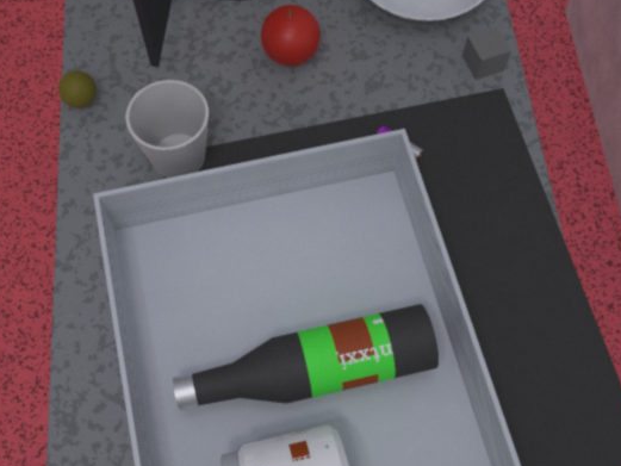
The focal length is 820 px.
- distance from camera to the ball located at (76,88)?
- 857 mm.
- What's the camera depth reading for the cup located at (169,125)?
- 859 mm.
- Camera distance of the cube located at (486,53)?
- 882 mm.
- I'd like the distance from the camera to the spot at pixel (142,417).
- 726 mm.
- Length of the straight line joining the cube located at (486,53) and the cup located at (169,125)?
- 343 mm.
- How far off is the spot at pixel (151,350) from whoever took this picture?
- 770 mm.
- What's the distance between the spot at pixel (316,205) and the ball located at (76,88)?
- 279 mm.
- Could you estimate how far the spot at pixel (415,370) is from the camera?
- 728 mm.
